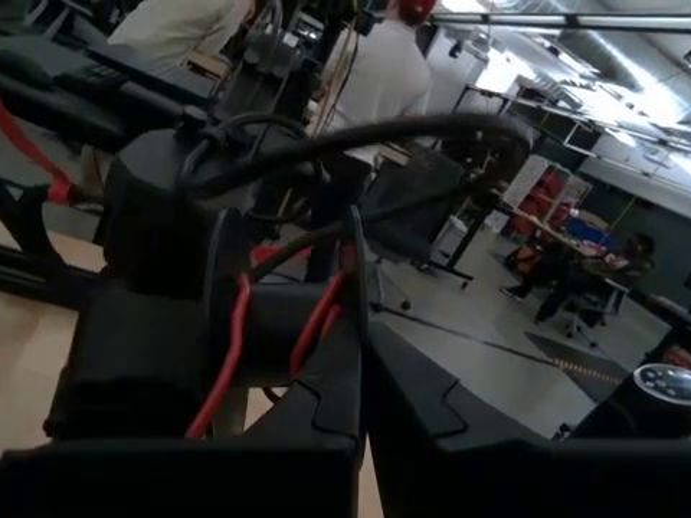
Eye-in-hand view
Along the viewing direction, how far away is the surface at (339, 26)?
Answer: 1.25 meters
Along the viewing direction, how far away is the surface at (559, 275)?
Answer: 4.82 meters
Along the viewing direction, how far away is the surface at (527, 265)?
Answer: 5.05 meters
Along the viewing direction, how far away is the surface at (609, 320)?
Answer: 4.63 meters
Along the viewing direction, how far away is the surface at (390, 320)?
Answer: 3.11 meters
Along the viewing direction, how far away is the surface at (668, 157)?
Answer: 4.98 meters
